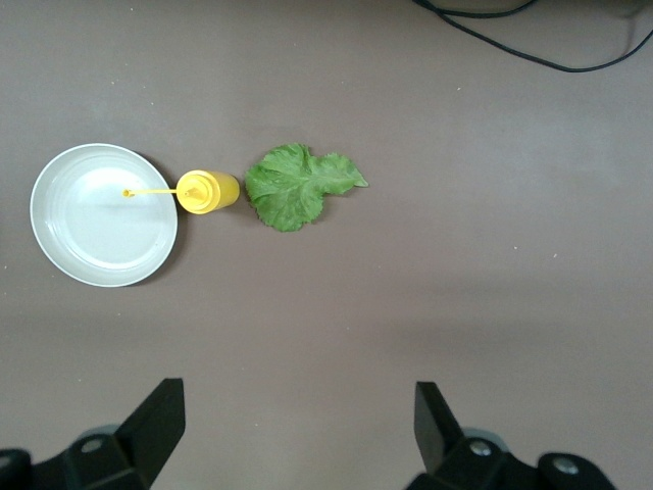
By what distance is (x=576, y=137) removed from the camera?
0.58m

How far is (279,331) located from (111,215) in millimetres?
294

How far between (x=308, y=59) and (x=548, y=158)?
37.7 centimetres

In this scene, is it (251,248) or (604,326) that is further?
(604,326)

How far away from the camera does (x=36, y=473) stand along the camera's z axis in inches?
4.01

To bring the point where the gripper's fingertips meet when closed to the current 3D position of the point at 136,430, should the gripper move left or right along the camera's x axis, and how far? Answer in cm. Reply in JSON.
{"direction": "left", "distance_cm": 4.5}

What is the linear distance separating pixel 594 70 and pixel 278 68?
0.45 meters

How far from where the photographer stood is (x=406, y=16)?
543 mm

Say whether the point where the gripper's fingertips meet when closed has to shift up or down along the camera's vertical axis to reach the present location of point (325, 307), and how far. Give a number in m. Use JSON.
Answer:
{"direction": "down", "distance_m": 0.033}

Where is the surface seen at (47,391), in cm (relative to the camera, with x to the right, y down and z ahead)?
(-43.3, 22.3, 60.1)

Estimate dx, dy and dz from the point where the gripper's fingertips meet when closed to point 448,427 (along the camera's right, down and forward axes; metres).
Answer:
(0.046, -0.007, -0.048)

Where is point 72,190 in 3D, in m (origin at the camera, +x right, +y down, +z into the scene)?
(-0.360, -0.079, 0.551)

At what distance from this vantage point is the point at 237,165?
1.849 feet

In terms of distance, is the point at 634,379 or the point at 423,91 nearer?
the point at 423,91

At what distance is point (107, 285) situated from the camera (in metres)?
0.56

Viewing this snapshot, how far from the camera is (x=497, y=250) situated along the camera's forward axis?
1.958ft

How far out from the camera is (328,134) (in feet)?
1.85

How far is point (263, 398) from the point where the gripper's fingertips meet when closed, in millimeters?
496

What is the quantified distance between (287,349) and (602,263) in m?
0.51

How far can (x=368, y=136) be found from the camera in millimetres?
565

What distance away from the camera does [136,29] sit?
53.0 cm

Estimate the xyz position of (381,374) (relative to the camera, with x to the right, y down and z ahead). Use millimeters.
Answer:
(82, 200, 619)

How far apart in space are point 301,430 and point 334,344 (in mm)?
153

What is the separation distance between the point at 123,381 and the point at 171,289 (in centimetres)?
16.7

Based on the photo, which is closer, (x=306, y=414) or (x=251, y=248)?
(x=251, y=248)
